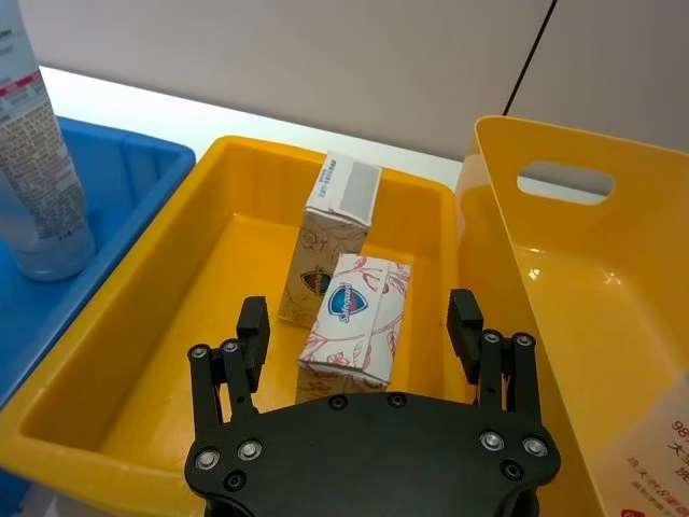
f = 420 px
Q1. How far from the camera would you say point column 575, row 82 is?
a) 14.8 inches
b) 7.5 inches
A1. a

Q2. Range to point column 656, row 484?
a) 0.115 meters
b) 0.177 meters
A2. b

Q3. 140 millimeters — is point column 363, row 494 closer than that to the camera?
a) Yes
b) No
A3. a

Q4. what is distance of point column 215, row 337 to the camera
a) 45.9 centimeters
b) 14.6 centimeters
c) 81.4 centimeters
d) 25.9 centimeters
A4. d

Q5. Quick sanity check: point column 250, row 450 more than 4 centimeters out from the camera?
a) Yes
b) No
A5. a

